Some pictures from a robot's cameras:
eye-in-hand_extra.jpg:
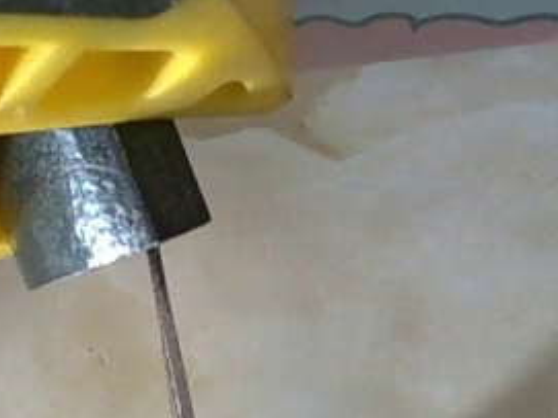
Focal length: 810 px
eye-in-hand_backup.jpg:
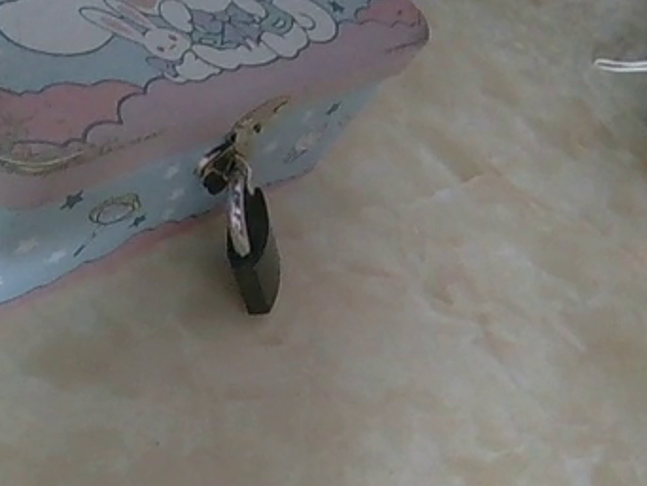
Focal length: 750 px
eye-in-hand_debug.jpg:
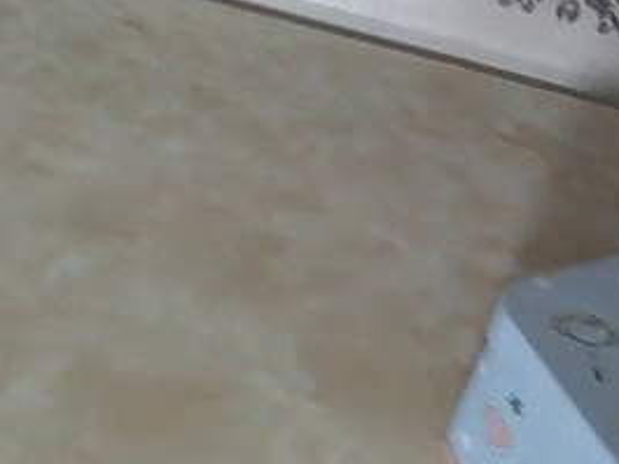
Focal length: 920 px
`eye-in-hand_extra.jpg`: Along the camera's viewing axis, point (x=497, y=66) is 12 cm out.
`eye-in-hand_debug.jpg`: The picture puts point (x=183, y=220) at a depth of 38 cm.
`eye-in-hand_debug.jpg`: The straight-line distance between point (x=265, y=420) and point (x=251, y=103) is 18 cm.
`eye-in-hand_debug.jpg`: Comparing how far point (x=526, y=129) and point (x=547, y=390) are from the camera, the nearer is point (x=547, y=390).
